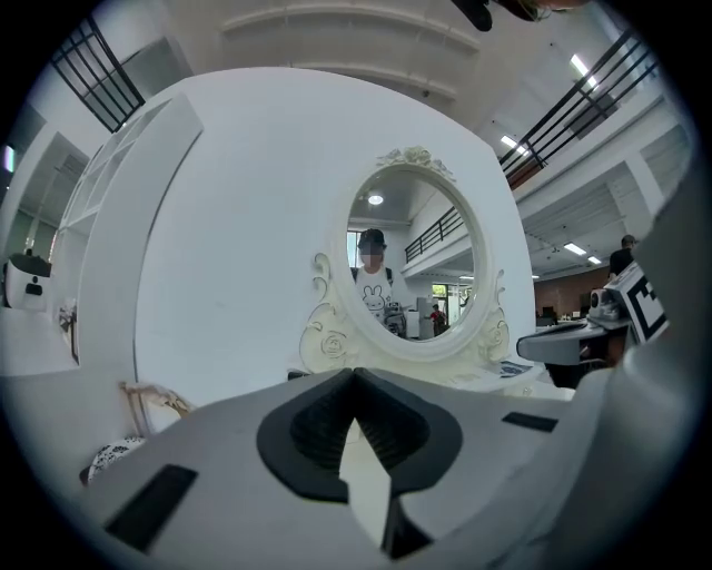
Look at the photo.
Distance of the surface at (492, 328) from the lens?
Answer:
Approx. 42.5 centimetres.
Can you tell how far the surface at (382, 267) is from the camera?
Answer:
Approx. 46.3 centimetres.
Based on this photo, what's the distance between the surface at (227, 246) and the surface at (322, 200)?
Answer:
Approx. 31.1 centimetres.
what is distance between the surface at (492, 328) and the surface at (254, 361)
Answer:
Approx. 69.4 centimetres.
What is the direct line distance between the surface at (382, 267) and the surface at (486, 231)?
Answer:
Approx. 41.2 centimetres.
